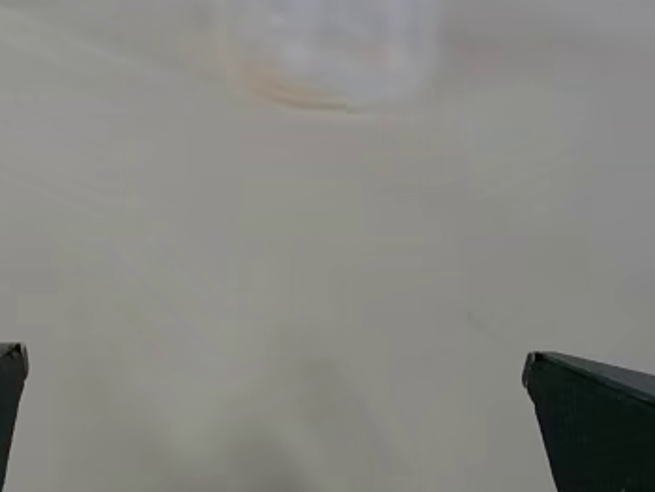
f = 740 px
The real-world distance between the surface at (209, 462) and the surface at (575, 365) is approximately 8.3 centimetres.
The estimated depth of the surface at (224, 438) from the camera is 15.6 centimetres.
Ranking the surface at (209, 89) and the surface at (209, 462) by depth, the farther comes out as the surface at (209, 89).
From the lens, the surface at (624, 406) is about 8.3 centimetres away.
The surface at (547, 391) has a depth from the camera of 10.2 centimetres.
